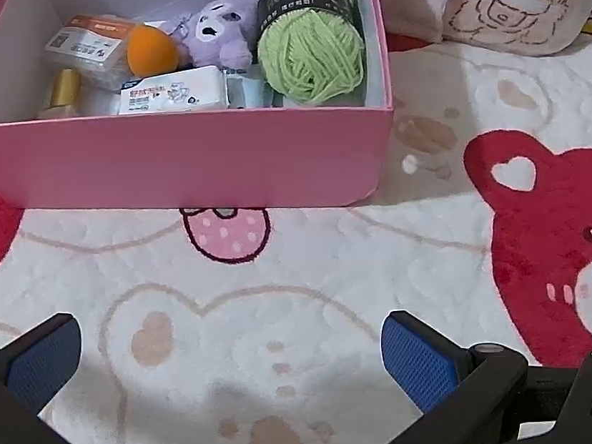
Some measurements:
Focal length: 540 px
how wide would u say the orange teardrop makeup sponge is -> about 0.041 m
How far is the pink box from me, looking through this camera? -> about 0.325 m
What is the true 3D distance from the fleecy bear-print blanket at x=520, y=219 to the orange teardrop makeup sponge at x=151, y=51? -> about 0.306 m
